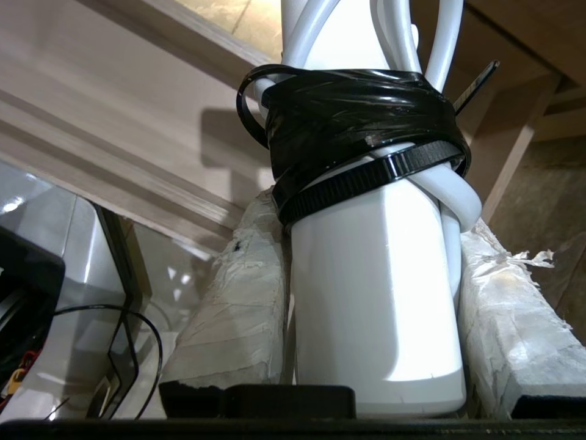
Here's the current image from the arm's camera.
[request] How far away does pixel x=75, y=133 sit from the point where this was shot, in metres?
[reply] 0.555 metres.
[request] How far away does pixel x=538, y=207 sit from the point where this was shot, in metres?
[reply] 0.578 metres.
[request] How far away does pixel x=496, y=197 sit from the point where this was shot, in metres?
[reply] 0.502 metres.
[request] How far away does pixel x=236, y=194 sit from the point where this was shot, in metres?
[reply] 0.583 metres.
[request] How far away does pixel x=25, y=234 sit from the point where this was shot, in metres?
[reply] 0.569 metres.
